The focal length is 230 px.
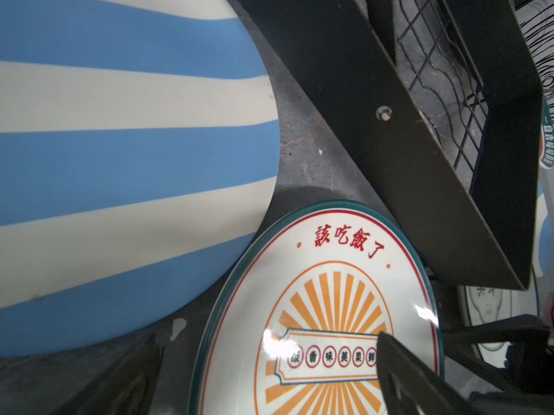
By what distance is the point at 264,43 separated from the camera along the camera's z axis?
174mm

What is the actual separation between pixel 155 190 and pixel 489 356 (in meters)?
0.379

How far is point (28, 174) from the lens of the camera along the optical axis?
0.096 metres

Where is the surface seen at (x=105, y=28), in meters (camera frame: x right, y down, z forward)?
(-0.089, -0.087, 0.119)

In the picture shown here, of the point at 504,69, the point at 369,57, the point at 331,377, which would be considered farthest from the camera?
the point at 504,69

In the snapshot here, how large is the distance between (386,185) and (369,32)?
0.088 metres

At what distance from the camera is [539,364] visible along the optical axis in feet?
0.626

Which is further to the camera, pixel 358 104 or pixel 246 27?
pixel 246 27

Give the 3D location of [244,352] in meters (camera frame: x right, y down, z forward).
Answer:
(-0.018, 0.074, 0.125)

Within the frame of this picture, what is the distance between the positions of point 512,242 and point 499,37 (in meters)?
0.245

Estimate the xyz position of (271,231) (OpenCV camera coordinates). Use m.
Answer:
(-0.003, 0.013, 0.128)

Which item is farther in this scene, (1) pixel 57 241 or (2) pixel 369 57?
(2) pixel 369 57

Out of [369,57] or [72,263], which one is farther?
[369,57]

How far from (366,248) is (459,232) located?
2.27 inches

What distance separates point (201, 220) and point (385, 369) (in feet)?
0.341

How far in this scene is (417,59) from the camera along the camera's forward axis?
0.243 m

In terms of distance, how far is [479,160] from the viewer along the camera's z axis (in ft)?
0.907

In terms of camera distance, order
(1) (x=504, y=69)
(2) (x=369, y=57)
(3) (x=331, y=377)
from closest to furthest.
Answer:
(2) (x=369, y=57) → (3) (x=331, y=377) → (1) (x=504, y=69)

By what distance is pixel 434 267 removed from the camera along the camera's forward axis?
0.190 metres

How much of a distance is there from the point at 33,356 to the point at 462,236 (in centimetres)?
23.2

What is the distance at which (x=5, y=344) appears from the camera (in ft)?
0.267

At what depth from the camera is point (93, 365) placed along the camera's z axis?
0.322 feet

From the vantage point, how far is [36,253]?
0.301ft
